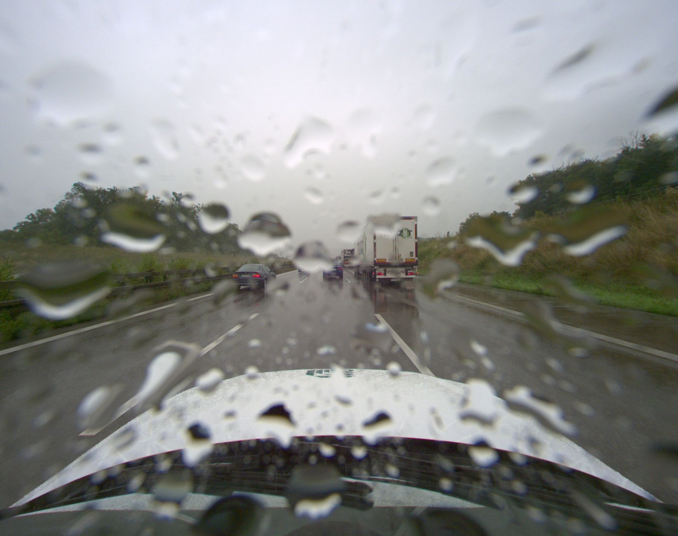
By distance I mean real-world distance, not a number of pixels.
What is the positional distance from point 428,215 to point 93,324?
15601 mm

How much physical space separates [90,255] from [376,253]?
4709 cm

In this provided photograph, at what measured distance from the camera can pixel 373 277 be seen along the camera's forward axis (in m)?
19.5

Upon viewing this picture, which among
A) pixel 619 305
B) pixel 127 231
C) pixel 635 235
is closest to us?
pixel 619 305

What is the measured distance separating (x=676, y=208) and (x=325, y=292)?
2023cm

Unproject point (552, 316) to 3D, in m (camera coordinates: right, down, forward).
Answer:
(5.54, 1.23, 7.89)

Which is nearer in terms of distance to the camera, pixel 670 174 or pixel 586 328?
pixel 586 328

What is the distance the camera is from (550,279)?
53.2ft

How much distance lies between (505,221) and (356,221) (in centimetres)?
1821

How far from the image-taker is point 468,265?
89.9ft

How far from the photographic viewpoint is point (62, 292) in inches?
316

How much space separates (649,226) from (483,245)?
1628cm

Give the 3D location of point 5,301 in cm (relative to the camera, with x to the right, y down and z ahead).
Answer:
(-819, 82, 675)

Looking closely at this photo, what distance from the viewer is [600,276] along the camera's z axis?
13.9 meters

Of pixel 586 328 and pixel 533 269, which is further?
pixel 533 269

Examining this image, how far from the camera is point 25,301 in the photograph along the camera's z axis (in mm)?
6305

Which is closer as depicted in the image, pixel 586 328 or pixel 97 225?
pixel 586 328

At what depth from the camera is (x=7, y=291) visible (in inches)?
249

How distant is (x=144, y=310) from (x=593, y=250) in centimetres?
2032

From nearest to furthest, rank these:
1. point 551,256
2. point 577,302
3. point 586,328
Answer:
point 586,328 < point 577,302 < point 551,256

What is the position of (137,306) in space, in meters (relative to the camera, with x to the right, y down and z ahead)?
(-7.11, 1.33, 9.89)

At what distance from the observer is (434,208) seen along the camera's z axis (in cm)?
1679

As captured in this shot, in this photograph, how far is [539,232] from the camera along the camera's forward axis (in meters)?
23.1
